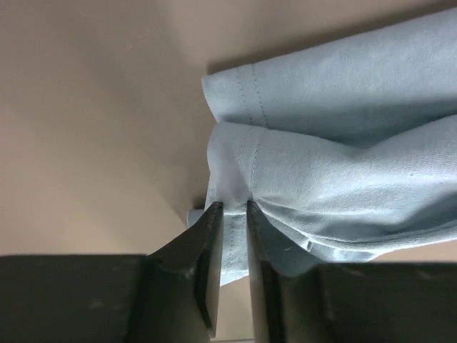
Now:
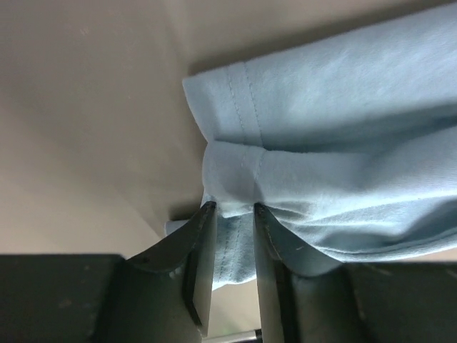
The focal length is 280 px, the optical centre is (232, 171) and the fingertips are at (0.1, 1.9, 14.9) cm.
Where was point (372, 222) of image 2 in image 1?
[371, 209]
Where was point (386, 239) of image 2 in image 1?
[386, 227]
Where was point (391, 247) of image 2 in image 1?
[391, 236]
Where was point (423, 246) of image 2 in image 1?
[422, 235]
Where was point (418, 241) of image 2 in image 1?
[418, 231]
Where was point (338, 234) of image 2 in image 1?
[338, 222]
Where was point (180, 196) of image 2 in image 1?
[201, 185]
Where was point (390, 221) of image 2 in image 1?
[389, 208]
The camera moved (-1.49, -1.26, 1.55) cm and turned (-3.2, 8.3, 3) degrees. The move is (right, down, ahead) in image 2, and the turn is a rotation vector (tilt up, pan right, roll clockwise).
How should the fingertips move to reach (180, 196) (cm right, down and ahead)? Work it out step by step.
Same point in image 1: (201, 185)
Lens distortion: small
Corrected for the turn = (201, 185) rotated by (3.2, -8.3, -3) degrees = (159, 172)
Disparity in y = 172 - 196 = -24 px
Pixels from centre = 172 - 171 = 1 px
Depth = (focal length * move down - pixels from centre * move ahead) / disparity = (280 * (-1.26) - 1 * 1.55) / (-24) = (-352.8 - 1.55) / (-24) = -354.35 / (-24) = 14.8 cm
Right of the camera = (x - centre x) * depth / focal length = (180 - 232) * 14.8 / 280 = -2.7 cm
Down from the camera = (y - centre y) * depth / focal length = (196 - 171) * 14.8 / 280 = 1.3 cm
From the fingertips = (right, down, depth) - fingertips = (-2.7, 1.3, 14.8) - (0.1, 1.9, 14.9) = (-2.8, -0.6, -0.1) cm
Between the fingers? maybe
